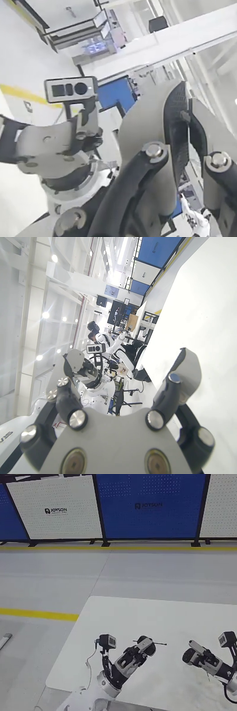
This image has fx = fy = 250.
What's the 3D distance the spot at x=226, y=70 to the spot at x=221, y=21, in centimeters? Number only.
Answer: 155.5
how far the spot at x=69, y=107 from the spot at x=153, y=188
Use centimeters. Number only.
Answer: 29.0
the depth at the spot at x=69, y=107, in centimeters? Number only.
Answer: 36.8
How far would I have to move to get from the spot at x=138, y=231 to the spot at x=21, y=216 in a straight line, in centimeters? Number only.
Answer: 56.8
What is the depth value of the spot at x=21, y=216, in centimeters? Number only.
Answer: 58.9
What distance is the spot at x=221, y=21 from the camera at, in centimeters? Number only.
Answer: 279.3
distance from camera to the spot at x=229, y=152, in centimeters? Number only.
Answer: 9.4
